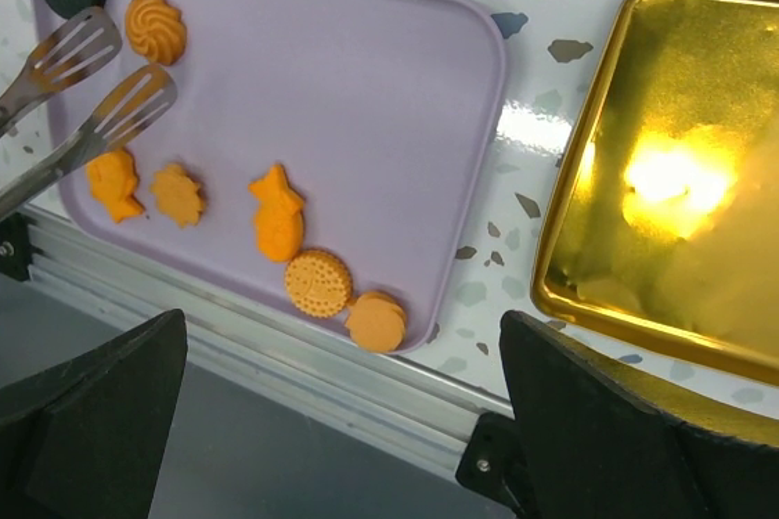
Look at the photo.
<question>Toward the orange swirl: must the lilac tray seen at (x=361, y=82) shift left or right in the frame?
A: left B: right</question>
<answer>A</answer>
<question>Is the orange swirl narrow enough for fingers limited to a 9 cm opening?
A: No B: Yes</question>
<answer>B</answer>
